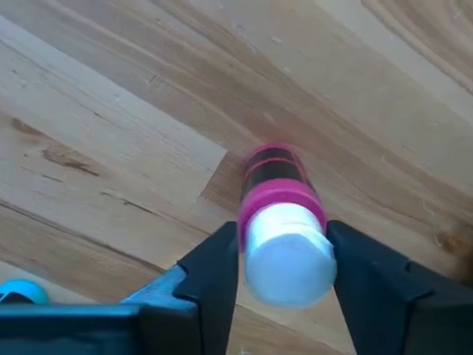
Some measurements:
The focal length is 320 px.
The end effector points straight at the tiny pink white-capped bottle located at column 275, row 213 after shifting 0.5 cm left and 1.0 cm up.
